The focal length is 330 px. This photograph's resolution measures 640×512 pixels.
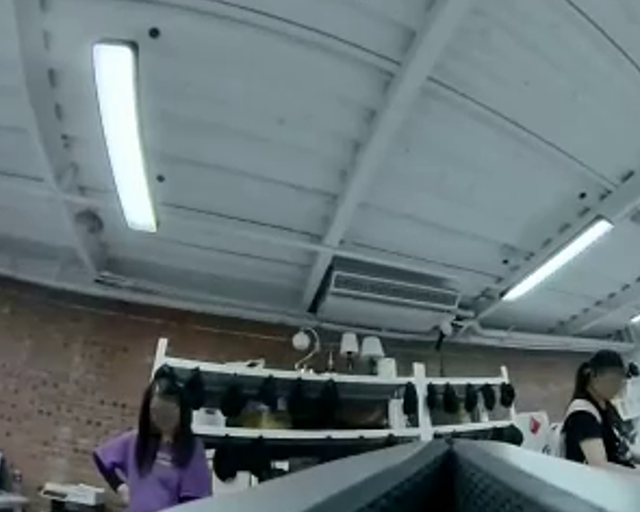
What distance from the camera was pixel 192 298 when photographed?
124.74 inches

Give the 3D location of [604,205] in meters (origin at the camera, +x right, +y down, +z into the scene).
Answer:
(2.199, -0.474, 1.956)

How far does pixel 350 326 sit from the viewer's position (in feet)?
11.082

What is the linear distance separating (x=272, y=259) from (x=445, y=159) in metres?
1.729

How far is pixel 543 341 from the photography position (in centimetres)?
345.8

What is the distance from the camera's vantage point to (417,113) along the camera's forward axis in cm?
179.6

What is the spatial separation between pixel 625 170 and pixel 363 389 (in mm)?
2776

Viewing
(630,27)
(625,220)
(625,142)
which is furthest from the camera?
(625,220)

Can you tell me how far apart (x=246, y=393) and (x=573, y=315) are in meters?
4.384

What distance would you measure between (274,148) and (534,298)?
334.1 centimetres

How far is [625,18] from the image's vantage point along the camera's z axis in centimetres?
101.0

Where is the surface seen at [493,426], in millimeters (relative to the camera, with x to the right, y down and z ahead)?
(1423, 1519, 2366)

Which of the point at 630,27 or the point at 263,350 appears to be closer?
the point at 630,27

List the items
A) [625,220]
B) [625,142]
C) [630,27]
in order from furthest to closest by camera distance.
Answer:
[625,220] > [625,142] > [630,27]

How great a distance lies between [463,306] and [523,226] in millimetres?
1357

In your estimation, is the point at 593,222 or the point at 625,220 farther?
the point at 625,220

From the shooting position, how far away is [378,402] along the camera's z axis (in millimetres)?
2892

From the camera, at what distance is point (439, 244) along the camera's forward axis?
8.989ft

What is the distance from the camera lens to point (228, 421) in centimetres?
220.4

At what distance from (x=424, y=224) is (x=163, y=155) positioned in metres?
1.930

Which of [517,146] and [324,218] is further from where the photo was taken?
[324,218]

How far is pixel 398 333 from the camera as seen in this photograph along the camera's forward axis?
3395mm

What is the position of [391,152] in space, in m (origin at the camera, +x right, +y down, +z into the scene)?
(0.425, -0.663, 2.046)
